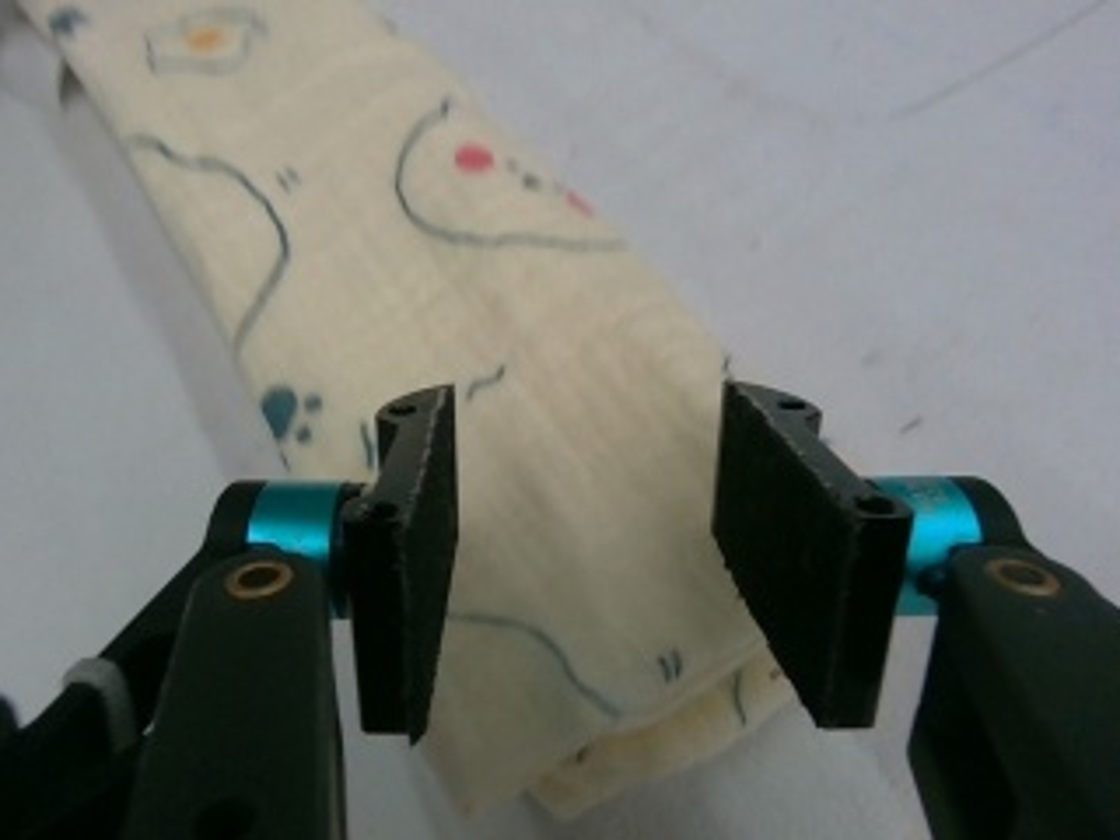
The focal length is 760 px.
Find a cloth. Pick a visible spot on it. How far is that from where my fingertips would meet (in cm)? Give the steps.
Where the fingertips would meet: pixel (570, 463), depth: about 11.2 cm
Cloth: pixel (411, 267), depth: about 13.2 cm
Forward = object depth - fingertip depth = 13.2 - 11.2 = 2.0 cm
Right of the fingertips: about -2.6 cm
Down from the fingertips: about -3.3 cm
Straight-line distance = sqrt(forward^2 + right^2 + down^2) = sqrt(2.0^2 + (-2.6)^2 + (-3.3)^2) = 4.7 cm
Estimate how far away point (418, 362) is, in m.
0.12
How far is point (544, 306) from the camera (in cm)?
12.2
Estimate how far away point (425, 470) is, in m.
0.07
